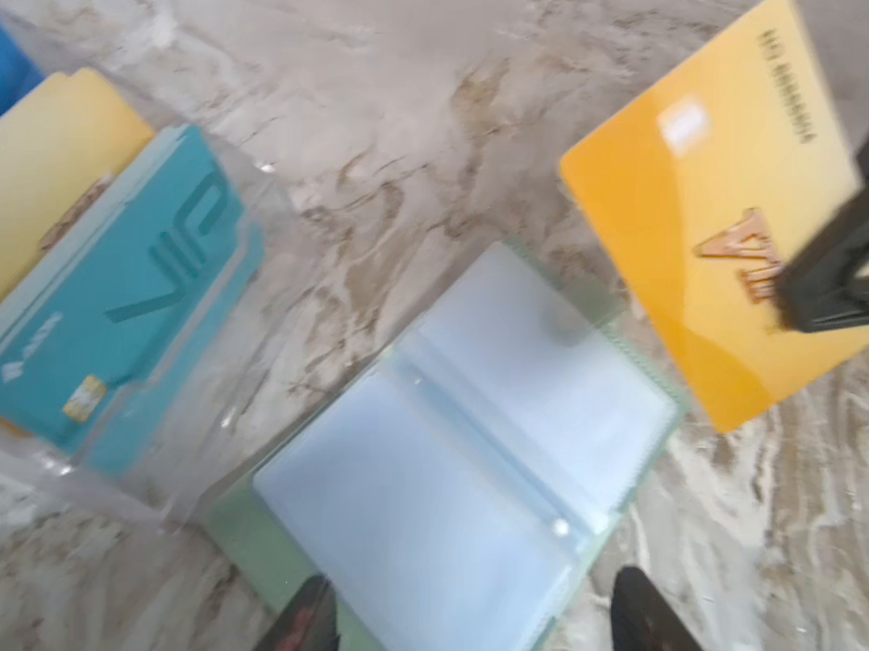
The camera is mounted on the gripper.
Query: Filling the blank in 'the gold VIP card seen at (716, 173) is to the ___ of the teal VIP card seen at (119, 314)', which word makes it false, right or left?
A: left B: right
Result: A
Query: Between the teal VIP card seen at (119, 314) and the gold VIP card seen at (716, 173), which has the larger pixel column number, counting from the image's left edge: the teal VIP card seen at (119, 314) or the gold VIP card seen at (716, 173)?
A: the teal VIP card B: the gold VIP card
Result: B
